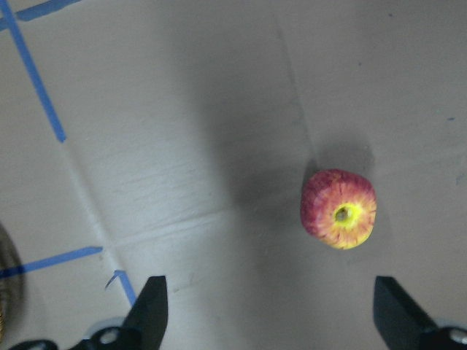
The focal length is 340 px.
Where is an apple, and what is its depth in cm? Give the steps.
Location: (338, 208)
Edges: (333, 246), (343, 170)
Size in pixels = sqrt((343 - 333)^2 + (246 - 170)^2) = 77 px
Actual size: about 6.5 cm
Depth = focal length * actual size / size in pixels = 340 * 6.5 / 77 = 28.7 cm
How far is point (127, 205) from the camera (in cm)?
34.8
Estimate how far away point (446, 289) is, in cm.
36.7
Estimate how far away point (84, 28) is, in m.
0.305
